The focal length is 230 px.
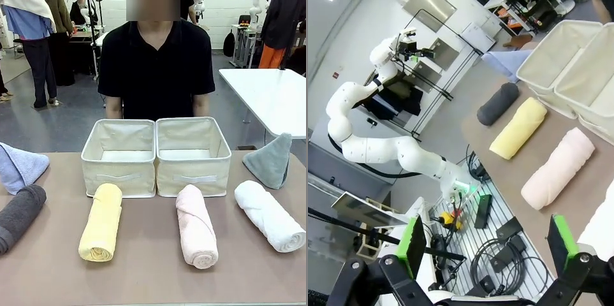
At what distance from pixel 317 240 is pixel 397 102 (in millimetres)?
2765

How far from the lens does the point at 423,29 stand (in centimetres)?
378.0

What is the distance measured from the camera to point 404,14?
358.3cm

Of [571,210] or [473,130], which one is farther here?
[473,130]

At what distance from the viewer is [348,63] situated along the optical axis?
379.1cm

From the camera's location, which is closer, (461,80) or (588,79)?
(588,79)

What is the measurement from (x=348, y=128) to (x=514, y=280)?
0.856 metres

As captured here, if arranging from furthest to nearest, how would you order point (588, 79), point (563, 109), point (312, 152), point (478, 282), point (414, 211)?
point (312, 152) > point (414, 211) > point (478, 282) > point (563, 109) > point (588, 79)

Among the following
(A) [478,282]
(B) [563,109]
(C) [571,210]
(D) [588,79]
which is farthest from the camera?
(A) [478,282]

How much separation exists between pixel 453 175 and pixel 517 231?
0.434 meters

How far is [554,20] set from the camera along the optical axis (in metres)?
2.666

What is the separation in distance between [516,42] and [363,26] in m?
2.716

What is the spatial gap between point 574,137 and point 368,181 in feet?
15.784

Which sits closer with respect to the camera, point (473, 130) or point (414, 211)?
point (473, 130)

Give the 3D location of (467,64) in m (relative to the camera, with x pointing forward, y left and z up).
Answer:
(4.279, -0.108, 1.712)

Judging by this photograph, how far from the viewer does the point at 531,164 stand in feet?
2.231

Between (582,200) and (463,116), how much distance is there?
10.012ft

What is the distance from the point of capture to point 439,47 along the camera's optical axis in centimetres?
400.3

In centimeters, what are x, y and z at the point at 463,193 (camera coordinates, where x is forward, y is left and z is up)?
(110.2, -0.9, -19.4)

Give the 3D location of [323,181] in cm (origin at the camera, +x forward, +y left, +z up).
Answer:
(391.9, 266.7, -52.3)

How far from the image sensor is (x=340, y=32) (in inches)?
137.07

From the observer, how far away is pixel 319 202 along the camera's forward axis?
3624 mm

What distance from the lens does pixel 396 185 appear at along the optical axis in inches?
181.62
